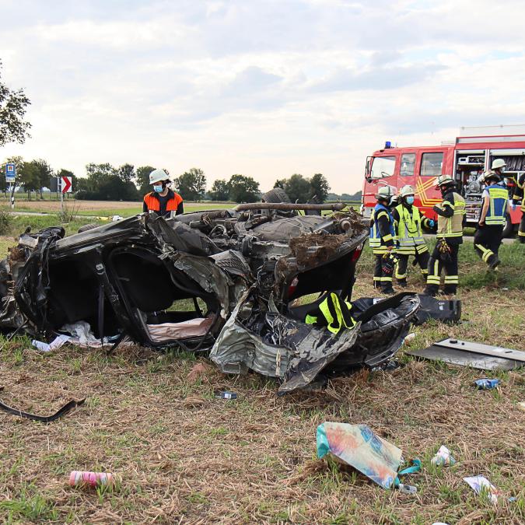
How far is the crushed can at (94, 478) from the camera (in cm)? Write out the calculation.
Endpoints: (68, 478), (114, 479)
Actual size ≈ 20.5 cm
Size in pixels = √((114 − 68)² + (479 − 478)²) = 46 px
Focal length ≈ 640 px
Depth = focal length × actual size ÷ size in pixels = 640 × 20.5 ÷ 46 = 285.2 cm
